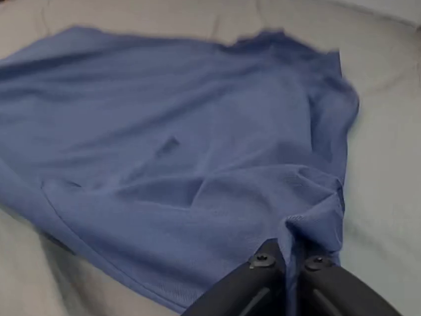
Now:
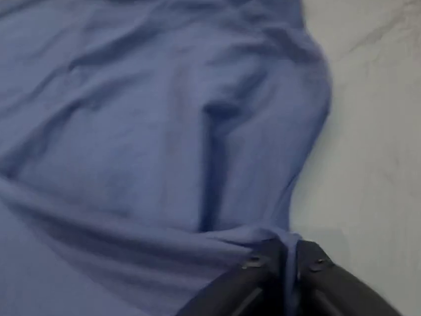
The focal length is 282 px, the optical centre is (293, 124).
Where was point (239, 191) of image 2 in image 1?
[325, 134]
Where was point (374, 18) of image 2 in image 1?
[385, 75]
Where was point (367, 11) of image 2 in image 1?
[380, 72]
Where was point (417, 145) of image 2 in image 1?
[409, 131]
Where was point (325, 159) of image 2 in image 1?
[362, 130]
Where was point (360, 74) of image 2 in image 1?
[377, 101]
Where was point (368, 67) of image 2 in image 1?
[381, 98]
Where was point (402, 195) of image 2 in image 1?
[402, 147]
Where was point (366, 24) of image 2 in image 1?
[379, 78]
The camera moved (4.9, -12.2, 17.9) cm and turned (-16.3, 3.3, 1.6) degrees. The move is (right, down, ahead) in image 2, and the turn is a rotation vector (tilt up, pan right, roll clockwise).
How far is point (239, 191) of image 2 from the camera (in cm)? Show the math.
Match in image 1: (325, 134)
Lens distortion: small
Corrected for the turn = (325, 134) rotated by (16.3, -3.3, -1.6) degrees = (308, 52)
Parallax in y = 52 - 191 = -139 px
Pixels from centre = 52 - 124 = -72 px
Depth = (focal length * move down - pixels from centre * move ahead) / parallax = (282 * (-12.2) - (-72) * 17.9) / (-139) = (-3440.4 - (-1288.8)) / (-139) = -2151.6 / (-139) = 15.5 cm
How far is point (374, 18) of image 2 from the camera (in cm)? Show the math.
Match in image 1: (385, 75)
Lens distortion: too large to triangulate
Depth ≈ 33.8 cm
